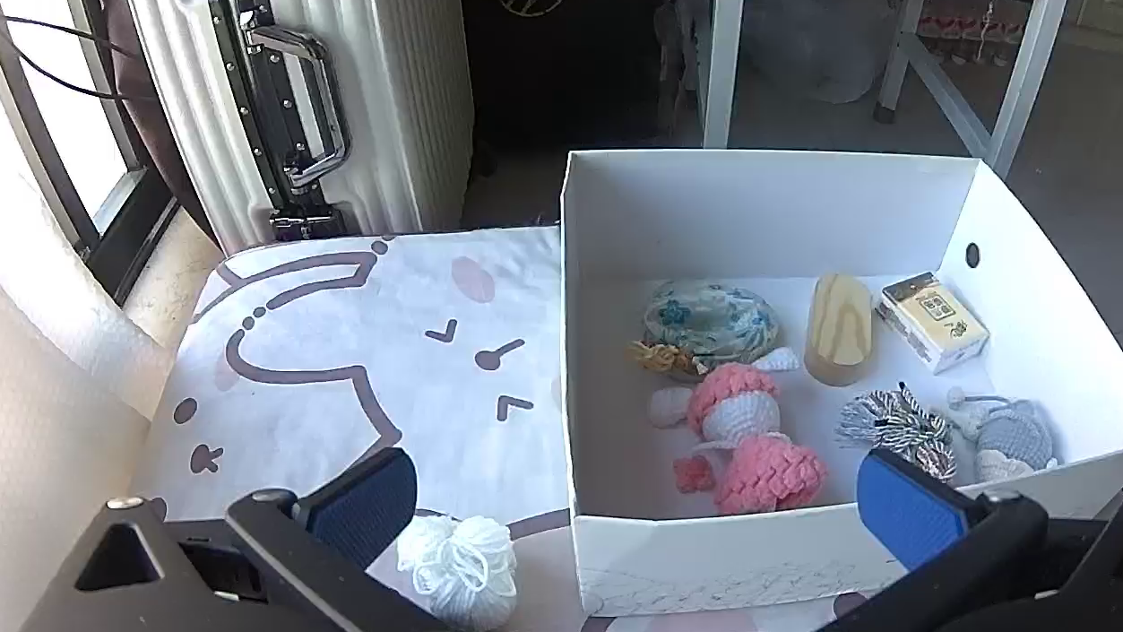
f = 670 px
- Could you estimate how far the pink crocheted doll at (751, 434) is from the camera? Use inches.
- It's about 13.8 in away.
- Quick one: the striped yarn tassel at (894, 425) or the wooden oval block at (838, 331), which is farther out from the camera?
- My answer is the wooden oval block.
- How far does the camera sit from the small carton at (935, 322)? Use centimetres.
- I'd estimate 42.2 cm.
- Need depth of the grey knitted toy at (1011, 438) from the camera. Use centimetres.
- Maybe 34.3 cm.
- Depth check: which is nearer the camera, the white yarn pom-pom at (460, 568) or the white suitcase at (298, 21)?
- The white yarn pom-pom is the nearer one.
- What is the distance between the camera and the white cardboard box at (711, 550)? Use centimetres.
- Around 25.0 cm.
